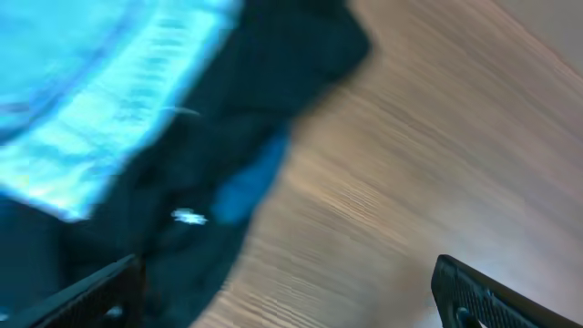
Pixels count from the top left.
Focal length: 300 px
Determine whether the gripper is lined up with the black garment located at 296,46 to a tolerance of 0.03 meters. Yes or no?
No

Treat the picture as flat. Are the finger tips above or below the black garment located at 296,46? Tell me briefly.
In the picture, the finger tips are below the black garment located at 296,46.

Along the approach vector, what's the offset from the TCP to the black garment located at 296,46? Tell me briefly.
About 0.219 meters.

